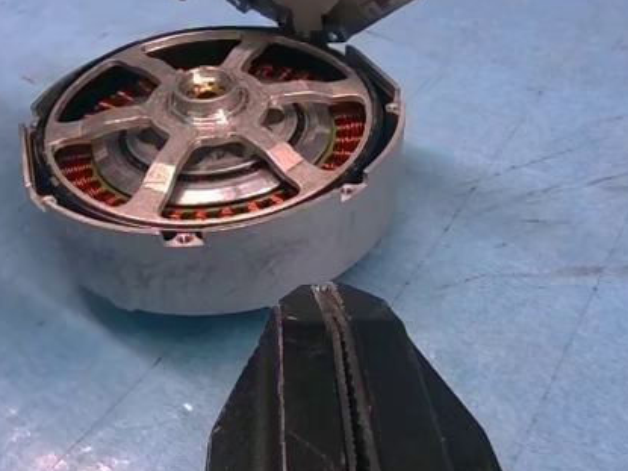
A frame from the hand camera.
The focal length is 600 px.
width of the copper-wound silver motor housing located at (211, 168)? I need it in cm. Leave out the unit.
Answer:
8.5
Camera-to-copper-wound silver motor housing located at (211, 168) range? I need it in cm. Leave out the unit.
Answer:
13.9
